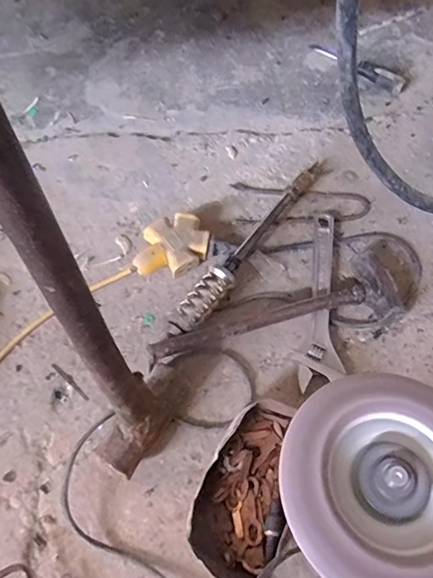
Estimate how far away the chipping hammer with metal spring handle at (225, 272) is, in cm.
67.5
